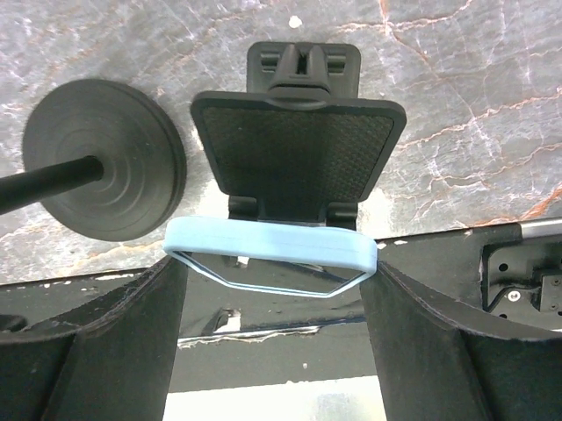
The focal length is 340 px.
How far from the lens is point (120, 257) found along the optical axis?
26.6 cm

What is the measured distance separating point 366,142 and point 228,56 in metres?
0.144

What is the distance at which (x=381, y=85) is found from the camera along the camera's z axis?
0.714ft

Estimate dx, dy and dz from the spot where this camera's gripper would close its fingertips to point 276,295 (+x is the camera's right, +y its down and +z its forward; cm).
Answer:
(-0.1, 4.4, 11.4)

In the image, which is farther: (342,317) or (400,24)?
(342,317)

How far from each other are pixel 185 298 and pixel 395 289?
20.5cm

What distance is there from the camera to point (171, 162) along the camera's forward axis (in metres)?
0.227

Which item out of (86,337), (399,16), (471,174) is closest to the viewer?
(86,337)

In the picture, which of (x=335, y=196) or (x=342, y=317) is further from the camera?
(x=342, y=317)

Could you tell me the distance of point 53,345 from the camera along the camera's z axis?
58mm

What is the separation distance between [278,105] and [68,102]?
185mm

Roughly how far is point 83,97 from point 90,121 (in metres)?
0.016

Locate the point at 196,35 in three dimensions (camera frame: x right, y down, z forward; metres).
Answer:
(-0.053, -0.112, 0.217)

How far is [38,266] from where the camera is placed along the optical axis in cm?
27.4

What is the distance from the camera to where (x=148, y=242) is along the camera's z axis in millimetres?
261

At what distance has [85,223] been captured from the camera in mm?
239

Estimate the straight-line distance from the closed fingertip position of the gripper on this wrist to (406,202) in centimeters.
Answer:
12.9

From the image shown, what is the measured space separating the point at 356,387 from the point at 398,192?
6.52 inches

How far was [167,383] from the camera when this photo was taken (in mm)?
117

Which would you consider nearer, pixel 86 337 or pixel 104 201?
pixel 86 337

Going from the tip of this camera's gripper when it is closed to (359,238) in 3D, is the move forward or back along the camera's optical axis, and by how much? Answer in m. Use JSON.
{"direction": "back", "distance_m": 0.030}

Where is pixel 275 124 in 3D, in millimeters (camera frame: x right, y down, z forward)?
(-1, -27, 108)

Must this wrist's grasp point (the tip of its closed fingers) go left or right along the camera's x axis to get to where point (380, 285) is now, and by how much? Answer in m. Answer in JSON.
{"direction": "right", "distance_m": 0.037}

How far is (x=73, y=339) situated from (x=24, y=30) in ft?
0.820

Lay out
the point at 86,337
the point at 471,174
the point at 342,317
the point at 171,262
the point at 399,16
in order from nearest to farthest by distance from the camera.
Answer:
the point at 86,337 < the point at 171,262 < the point at 399,16 < the point at 471,174 < the point at 342,317

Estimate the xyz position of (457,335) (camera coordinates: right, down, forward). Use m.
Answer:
(0.036, 0.025, 0.068)

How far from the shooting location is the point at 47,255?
0.270 metres
